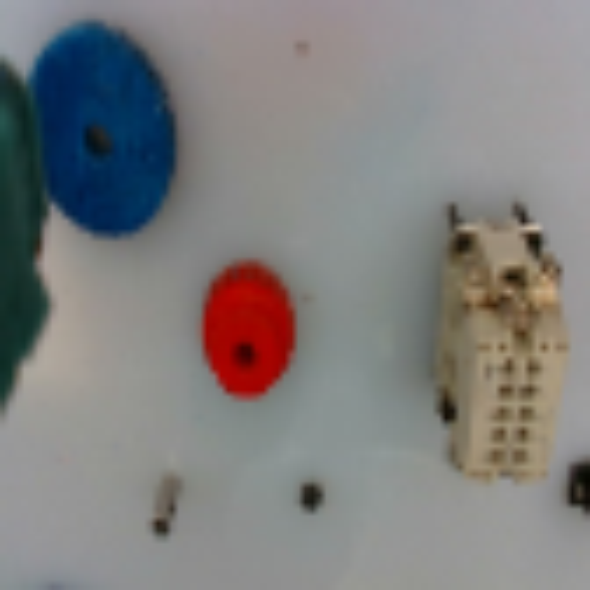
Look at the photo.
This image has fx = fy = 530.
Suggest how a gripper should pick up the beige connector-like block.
Grip it gently by its long sides.
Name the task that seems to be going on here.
Possibly picking or sorting small parts.
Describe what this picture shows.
A blurry view of a pale surface holding a blue disc with a hole, a smaller red disc with a hole, a beige block with rows of dark holes and a few small metallic or dark parts, with a dark green shape at the left edge.
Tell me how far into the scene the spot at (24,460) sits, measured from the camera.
421 mm
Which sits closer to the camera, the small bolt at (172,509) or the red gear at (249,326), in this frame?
The red gear
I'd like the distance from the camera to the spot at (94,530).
437 mm
